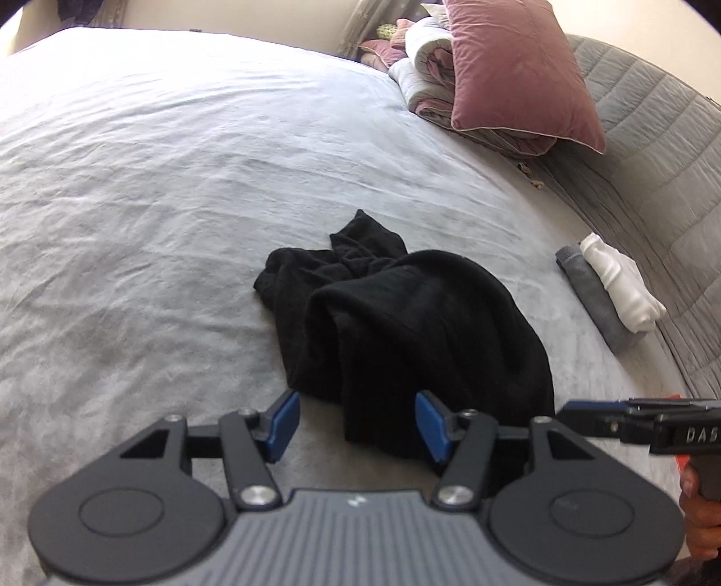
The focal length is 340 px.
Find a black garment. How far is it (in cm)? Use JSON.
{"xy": [374, 322], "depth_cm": 16.2}
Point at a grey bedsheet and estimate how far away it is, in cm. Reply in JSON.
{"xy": [158, 161], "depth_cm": 27.9}
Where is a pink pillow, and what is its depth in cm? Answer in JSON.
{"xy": [519, 78], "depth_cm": 56.7}
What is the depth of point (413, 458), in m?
0.183
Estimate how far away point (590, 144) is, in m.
0.602
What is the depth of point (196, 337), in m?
0.190
